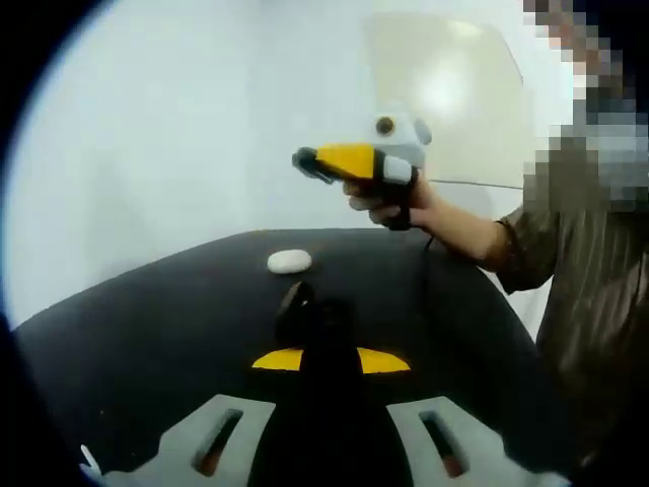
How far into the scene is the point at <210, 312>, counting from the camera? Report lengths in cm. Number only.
19.0

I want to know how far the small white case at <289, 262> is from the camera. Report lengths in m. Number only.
0.291

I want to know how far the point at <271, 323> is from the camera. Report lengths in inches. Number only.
6.9

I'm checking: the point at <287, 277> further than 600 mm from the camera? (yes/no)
no

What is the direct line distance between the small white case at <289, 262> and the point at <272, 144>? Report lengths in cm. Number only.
57.6

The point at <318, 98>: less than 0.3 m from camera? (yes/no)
no

